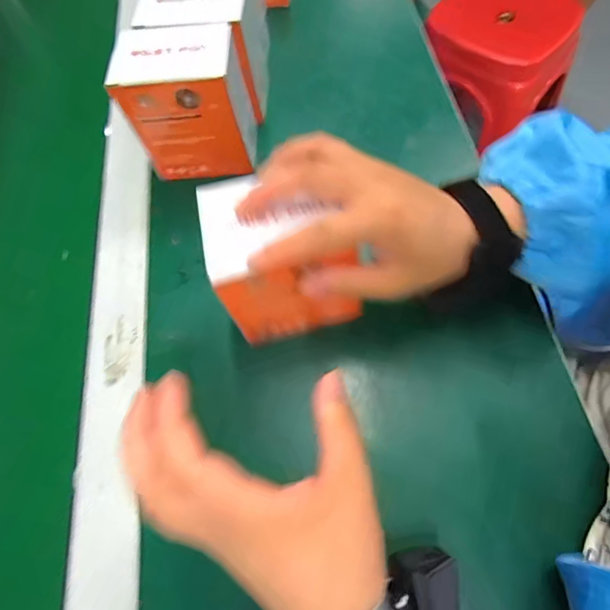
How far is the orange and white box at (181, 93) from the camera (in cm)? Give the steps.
Endpoints: (180, 26), (180, 180)
Real span ≈ 13.1 cm
Span in the image = 180 - 26 = 154 px
Focal length ≈ 430 px
Distance from the camera = focal length * real span / span in the image = 430 * 13.1 / 154 = 36.6 cm
